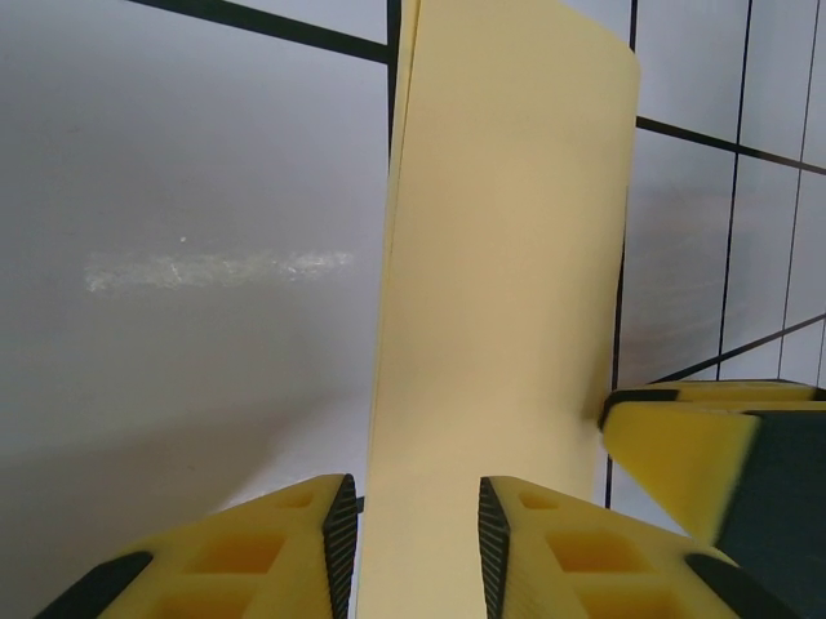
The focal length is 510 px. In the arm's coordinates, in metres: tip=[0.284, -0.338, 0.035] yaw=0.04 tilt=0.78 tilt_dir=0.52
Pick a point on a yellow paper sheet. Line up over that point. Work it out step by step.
Yellow paper sheet: pixel (518, 90)
Spot straight below the gripper: (340, 455)
Gap right in the image ≈ 0.056 m
Gap up in the image ≈ 0.087 m
Image right, in the arm's axes = (cos(yaw), sin(yaw)) = (cos(0.04), sin(0.04)) = (0.999, 0.040)
Image up, in the arm's axes = (-sin(yaw), cos(yaw)) = (-0.040, 0.999)
Move = gap right · image right + gap up · image up = 0.056 · (0.999, 0.040) + 0.087 · (-0.040, 0.999) = (0.052, 0.089) m
New position = tip + move = (0.284, -0.338) + (0.052, 0.089) = (0.336, -0.249) m
Distance to move = √(0.052² + 0.089²) = 0.103 m
Lined up before moving (within 0.02 m)? 0.103 ≥ 0.02, so no
